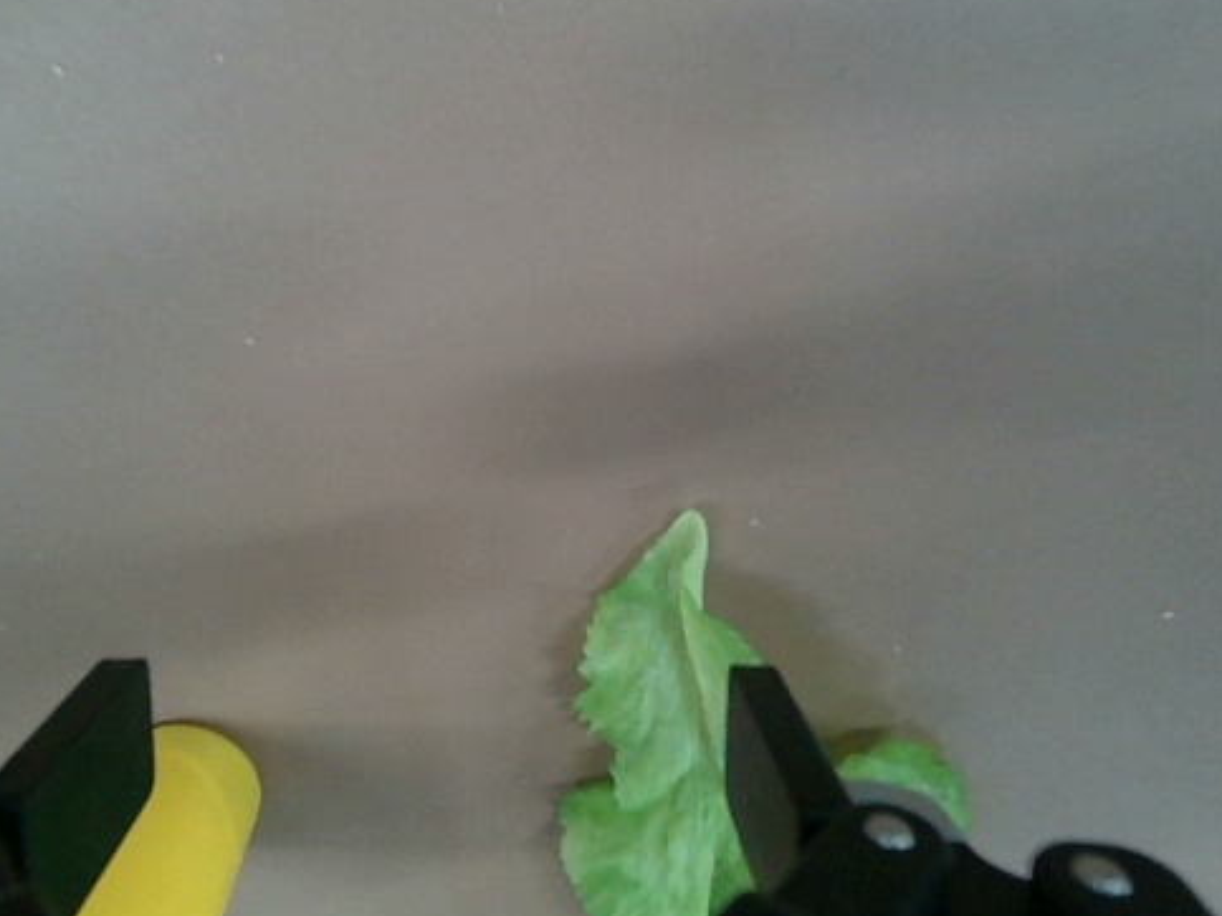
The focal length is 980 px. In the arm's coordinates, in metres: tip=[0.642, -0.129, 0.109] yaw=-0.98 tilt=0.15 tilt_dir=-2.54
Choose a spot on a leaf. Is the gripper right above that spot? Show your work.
Leaf: pixel (654, 859)
Spot straight below the gripper: (467, 445)
Offset right in the picture ≈ 0.053 m
Offset up in the picture ≈ -0.127 m
Picture right, in the arm's axes = (cos(yaw), sin(yaw)) = (cos(-0.98), sin(-0.98)) = (0.557, -0.830)
Picture up, in the arm's axes = (-sin(yaw), cos(yaw)) = (0.830, 0.557)
Move = offset right · picture right + offset up · picture up = 0.053 · (0.557, -0.830) + (-0.127) · (0.830, 0.557) = (-0.076, -0.115) m
Goal = tip + move = (0.642, -0.129) + (-0.076, -0.115) = (0.566, -0.244) m
Length of the move = √((-0.076)² + (-0.115)²) = 0.138 m
Lined up (within 0.02 m)? 0.138 ≥ 0.02, so no
